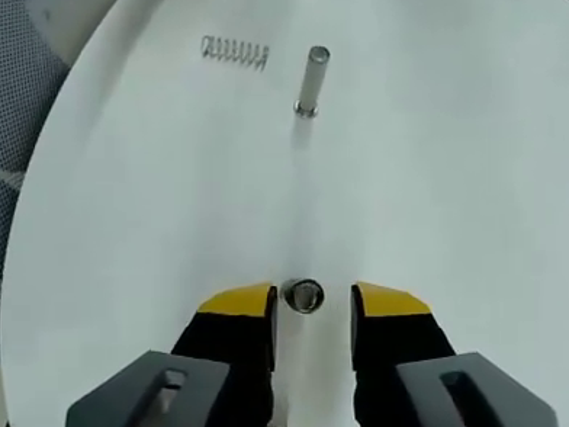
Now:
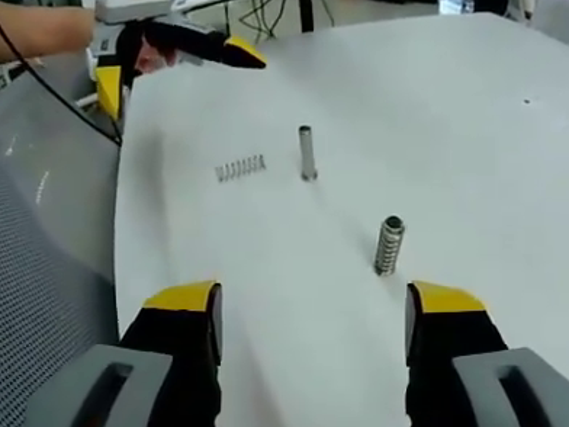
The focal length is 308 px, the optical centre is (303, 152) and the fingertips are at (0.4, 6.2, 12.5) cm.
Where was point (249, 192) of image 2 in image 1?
[227, 87]
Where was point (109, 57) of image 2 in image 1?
out of view
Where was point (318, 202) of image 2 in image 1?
[295, 147]
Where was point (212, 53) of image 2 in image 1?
out of view
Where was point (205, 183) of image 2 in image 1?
[185, 49]
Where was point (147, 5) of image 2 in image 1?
out of view
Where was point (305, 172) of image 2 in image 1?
[302, 103]
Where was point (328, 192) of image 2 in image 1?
[314, 142]
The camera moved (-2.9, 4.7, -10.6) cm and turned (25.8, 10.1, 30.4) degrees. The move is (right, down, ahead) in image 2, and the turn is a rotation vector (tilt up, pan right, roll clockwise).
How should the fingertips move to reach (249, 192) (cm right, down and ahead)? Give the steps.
In image 1: (227, 87)
Lens distortion: small
Corrected for the turn = (227, 87) rotated by (-25.8, -10.1, -30.4) degrees = (177, 291)
Disparity in y = 291 − 192 = 99 px
Pixels from centre = 291 − 152 = 139 px
Depth = (focal length × move down − pixels from centre × move ahead) / disparity = (308 × 4.7 − 139 × (-10.6)) / 99 = (1447.6 − (-1473.4)) / 99 = 2921 / 99 = 29.5 cm
Right of the camera = (x − centre x) × depth / focal length = (249 − 303) × 29.5 / 308 = -5.2 cm
Down from the camera = (y − centre y) × depth / focal length = (192 − 152) × 29.5 / 308 = 3.8 cm
From the fingertips = (right, down, depth) − fingertips = (-5.2, 3.8, 29.5) − (0.4, 6.2, 12.5) = (-5.6, -2.4, 17.0) cm
If I closed now, would that point be between the fingertips? no
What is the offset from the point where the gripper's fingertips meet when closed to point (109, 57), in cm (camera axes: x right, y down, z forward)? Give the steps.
In image 1: out of view, so can't triangulate
Estimated depth ≈ 21.5 cm
Right of the camera ≈ -16.5 cm
Down from the camera ≈ -8.1 cm
From the fingertips = (right, down, depth) − fingertips = (-16.5, -8.1, 21.5) − (0.4, 6.2, 12.5) = (-16.9, -14.3, 9.0) cm
If I closed now, would that point be between the fingertips? no
